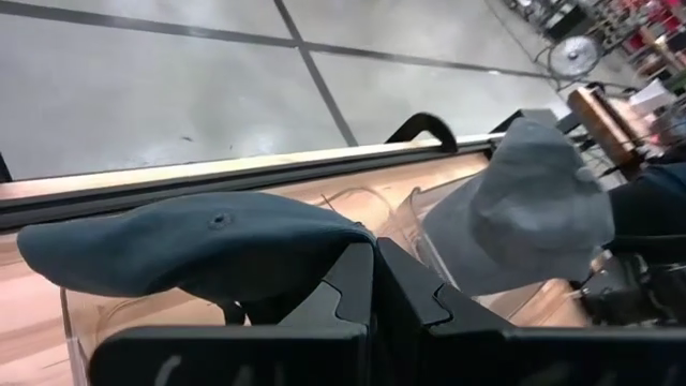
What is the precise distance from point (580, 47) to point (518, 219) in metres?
5.167

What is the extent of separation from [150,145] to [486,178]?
124.4cm

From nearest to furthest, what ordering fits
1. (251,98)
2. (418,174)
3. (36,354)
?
1. (36,354)
2. (418,174)
3. (251,98)

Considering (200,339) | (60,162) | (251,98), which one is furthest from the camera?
(251,98)

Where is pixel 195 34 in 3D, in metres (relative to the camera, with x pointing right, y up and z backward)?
(-0.730, 0.785, -1.678)

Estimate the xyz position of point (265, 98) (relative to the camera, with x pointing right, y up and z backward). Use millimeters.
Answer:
(-391, 478, -1692)

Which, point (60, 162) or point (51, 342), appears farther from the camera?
point (60, 162)

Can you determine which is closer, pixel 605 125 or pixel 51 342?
pixel 51 342

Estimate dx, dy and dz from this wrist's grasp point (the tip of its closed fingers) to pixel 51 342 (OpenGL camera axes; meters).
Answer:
(-0.219, -0.085, -0.135)

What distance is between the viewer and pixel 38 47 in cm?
125.2

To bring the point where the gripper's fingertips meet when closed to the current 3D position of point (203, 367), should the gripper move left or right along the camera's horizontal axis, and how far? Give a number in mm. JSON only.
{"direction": "left", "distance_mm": 25}

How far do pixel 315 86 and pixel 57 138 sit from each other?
1.210 m

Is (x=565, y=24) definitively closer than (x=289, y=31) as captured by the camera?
No

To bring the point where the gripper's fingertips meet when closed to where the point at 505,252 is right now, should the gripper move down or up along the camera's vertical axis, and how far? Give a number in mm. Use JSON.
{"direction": "down", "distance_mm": 47}

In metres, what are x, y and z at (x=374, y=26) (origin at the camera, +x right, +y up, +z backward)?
(0.228, 1.324, -2.696)

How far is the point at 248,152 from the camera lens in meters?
1.477

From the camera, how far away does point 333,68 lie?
6.954 ft

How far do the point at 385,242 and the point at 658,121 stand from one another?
88.59 inches

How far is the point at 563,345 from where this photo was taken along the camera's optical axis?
0.115ft

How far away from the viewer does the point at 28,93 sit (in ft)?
3.780

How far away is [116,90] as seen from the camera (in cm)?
132.0

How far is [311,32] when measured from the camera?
7.211ft

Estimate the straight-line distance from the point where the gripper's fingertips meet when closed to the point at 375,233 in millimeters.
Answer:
349

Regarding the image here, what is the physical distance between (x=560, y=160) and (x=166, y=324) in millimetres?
430

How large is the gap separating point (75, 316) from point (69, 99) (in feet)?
4.269

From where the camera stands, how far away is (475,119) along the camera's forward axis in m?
2.755

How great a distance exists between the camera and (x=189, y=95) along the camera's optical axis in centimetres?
147.3
